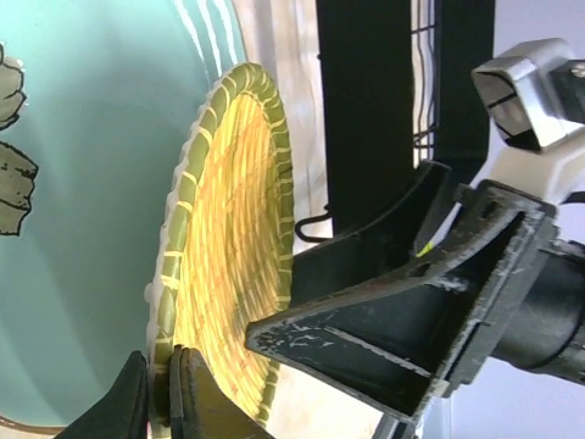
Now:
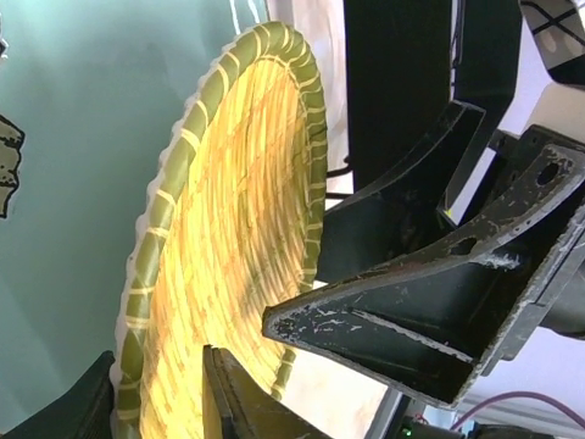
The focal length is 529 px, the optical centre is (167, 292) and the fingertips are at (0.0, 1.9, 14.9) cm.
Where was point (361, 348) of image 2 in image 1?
[333, 363]
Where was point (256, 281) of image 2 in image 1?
[240, 300]
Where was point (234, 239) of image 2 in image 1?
[223, 256]
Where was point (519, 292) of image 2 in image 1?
[467, 311]
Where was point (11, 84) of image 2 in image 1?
[29, 125]
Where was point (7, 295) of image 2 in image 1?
[13, 302]
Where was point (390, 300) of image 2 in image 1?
[358, 319]
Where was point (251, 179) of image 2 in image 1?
[235, 203]
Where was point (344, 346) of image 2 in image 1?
[317, 361]
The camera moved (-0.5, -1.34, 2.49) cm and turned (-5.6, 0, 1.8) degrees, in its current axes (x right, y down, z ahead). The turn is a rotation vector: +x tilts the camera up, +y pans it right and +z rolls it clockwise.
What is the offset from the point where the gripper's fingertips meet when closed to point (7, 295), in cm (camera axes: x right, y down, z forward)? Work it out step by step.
Same point in image 1: (13, 302)
Lens distortion: small
Without the rotation = (13, 302) rotated by (5.6, 0, -1.8) degrees = (12, 255)
Shift in y = 255 - 295 = -40 px
Pixels from centre = 255 - 292 = -37 px
Depth = (focal length × move down - pixels from centre × move ahead) / shift = (529 × (-1.34) - (-37) × 2.49) / (-40) = (-708.86 - (-92.13)) / (-40) = -616.73 / (-40) = 15.4 cm
Right of the camera = (x - centre x) × depth / focal length = (7 - 167) × 15.4 / 529 = -4.7 cm
Down from the camera = (y - centre y) × depth / focal length = (295 - 292) × 15.4 / 529 = 0.1 cm
From the fingertips = (right, down, depth) - fingertips = (-4.7, 0.1, 15.4) - (0.0, 1.9, 14.9) = (-4.7, -1.8, 0.5) cm
If I closed now, would that point be between the fingertips? no
